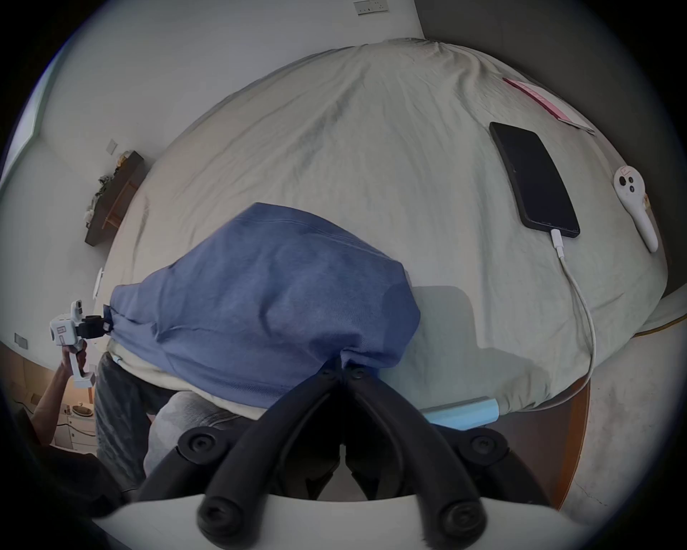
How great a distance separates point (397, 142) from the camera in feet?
0.65

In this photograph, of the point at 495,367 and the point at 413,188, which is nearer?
the point at 495,367

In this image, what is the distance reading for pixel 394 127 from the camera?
210mm

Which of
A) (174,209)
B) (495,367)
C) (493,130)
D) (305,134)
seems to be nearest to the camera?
(495,367)

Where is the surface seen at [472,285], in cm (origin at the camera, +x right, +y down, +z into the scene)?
(9.4, 0.7, 12.9)

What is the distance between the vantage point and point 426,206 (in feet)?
0.53

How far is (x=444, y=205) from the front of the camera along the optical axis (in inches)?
6.15

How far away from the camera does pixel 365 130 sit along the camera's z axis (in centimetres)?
22.2

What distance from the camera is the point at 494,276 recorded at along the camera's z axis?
12.6 centimetres

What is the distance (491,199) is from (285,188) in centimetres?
21.7

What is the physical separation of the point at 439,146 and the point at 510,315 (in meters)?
0.18

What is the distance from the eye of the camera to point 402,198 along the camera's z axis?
0.17 m

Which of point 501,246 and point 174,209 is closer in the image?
point 501,246

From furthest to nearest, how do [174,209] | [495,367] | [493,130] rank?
[174,209]
[493,130]
[495,367]

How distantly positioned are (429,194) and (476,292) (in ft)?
0.31

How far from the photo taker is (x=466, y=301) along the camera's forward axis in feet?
0.42

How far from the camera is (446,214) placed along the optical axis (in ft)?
0.50

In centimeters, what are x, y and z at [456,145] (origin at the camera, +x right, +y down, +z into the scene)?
(12.7, -14.6, 17.5)

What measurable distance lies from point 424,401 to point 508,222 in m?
0.16

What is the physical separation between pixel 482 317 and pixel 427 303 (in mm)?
43

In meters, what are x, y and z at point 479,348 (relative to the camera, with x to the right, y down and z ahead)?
(0.093, 0.050, 0.114)

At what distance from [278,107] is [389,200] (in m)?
0.42

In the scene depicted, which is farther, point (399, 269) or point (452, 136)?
point (452, 136)
